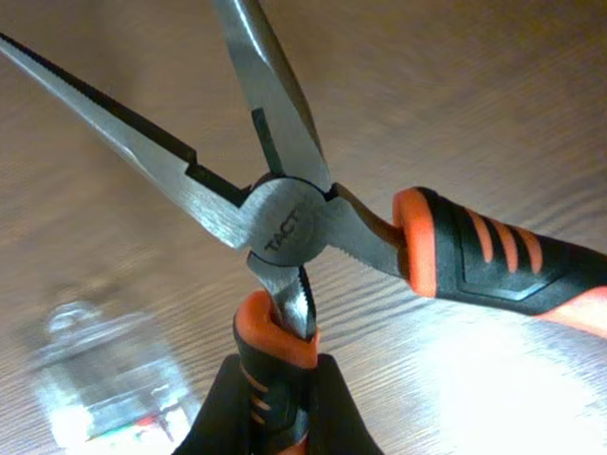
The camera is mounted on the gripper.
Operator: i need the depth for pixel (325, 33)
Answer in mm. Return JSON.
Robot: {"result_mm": 186}
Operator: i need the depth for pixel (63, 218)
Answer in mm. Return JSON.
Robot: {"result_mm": 198}
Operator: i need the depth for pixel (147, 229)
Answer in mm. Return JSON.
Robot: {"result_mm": 202}
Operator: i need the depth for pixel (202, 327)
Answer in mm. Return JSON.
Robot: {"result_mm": 218}
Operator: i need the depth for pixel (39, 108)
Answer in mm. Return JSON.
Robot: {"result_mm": 184}
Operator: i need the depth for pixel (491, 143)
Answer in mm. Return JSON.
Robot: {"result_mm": 204}
